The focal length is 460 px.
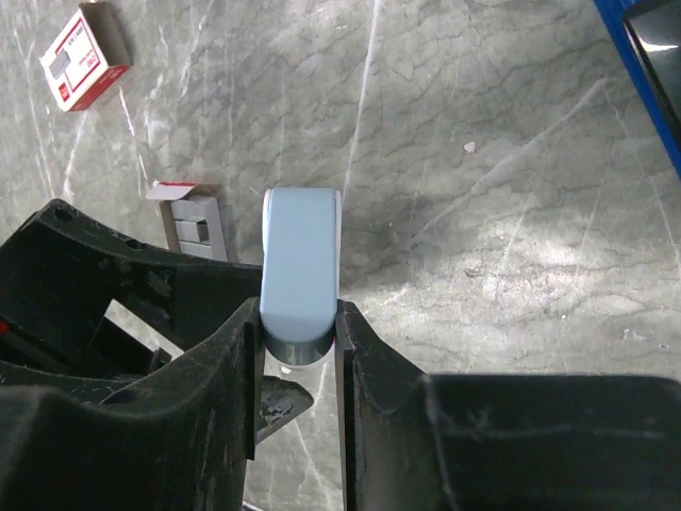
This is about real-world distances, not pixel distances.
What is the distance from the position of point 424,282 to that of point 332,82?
0.312ft

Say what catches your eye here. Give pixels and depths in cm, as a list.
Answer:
- red-and-white box (85, 59): 26.1 cm
- staples (199, 229): 26.3 cm

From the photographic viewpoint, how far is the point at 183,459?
0.184 ft

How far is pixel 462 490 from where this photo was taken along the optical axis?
0.104 ft

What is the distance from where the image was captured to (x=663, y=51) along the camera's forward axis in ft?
0.303

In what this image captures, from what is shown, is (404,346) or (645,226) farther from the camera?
(404,346)

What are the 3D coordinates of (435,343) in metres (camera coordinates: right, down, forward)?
(0.043, 0.040, 0.213)

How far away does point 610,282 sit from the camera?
0.164 metres

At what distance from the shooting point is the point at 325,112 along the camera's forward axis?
20.4 centimetres

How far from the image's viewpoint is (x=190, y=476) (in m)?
0.060

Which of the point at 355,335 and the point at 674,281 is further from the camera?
the point at 674,281

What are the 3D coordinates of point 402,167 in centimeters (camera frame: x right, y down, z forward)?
(2.6, -3.6, 19.2)

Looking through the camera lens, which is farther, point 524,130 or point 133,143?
point 133,143

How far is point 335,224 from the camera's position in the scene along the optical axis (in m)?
0.148

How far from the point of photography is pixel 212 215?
26.0 cm

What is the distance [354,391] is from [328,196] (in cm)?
8.6

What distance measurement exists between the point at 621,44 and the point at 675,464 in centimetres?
14.5

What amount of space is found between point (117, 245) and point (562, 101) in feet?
0.609
